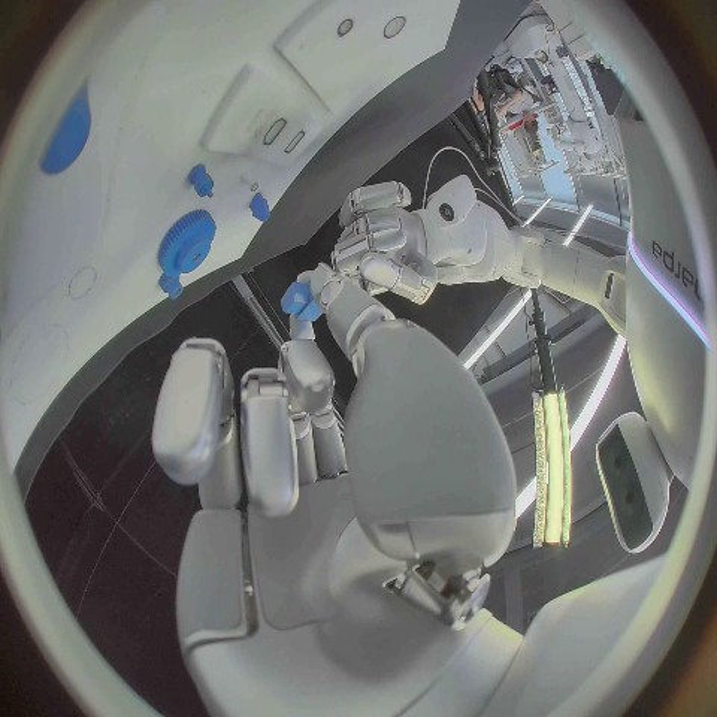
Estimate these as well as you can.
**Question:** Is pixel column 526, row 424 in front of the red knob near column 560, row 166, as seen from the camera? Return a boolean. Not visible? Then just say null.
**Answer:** null

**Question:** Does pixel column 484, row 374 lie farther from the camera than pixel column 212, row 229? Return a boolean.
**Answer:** true

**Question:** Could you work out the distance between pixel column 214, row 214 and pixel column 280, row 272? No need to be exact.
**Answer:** roughly 97 cm

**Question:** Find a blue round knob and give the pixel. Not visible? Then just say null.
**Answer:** column 187, row 241

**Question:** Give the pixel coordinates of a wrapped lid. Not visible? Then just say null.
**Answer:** null

